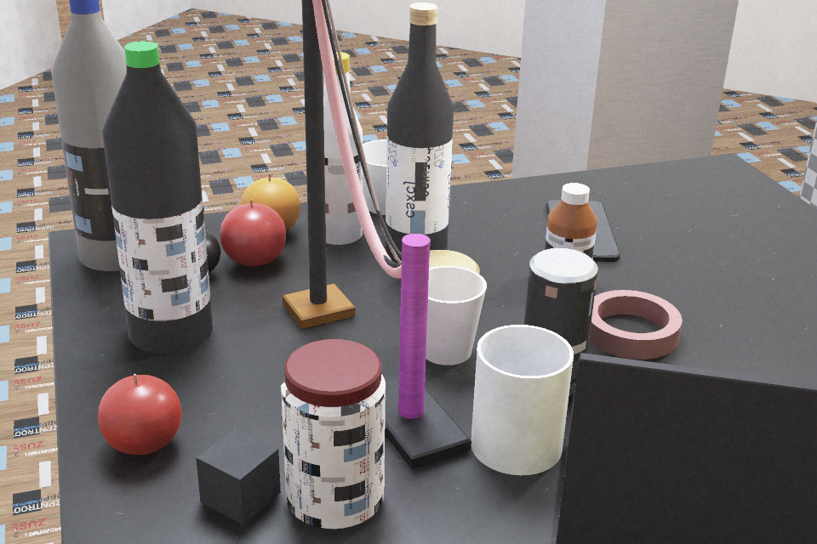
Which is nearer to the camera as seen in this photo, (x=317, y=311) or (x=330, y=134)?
(x=317, y=311)

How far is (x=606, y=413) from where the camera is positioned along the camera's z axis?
73.4 centimetres

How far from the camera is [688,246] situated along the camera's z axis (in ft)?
4.307

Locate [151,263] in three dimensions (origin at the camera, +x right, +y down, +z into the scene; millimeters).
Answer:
(-252, -8, 1026)

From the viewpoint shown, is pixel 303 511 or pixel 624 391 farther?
pixel 303 511

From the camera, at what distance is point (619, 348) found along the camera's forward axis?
42.81 inches

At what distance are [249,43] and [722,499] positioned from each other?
159.28 inches

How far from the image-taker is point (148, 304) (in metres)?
1.050

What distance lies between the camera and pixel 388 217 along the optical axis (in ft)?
4.102

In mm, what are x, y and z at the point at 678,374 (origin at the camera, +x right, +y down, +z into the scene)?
(180, 68, 697)

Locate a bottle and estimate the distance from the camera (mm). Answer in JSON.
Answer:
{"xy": [81, 121], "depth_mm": 1134}

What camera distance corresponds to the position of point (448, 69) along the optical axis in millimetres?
4294

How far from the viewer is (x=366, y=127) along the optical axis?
370.9 cm

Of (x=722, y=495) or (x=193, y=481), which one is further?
(x=193, y=481)

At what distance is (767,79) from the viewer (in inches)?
160.69

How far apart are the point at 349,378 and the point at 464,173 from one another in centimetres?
261.5

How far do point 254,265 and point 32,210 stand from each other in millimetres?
2080

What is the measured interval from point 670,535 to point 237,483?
343 mm
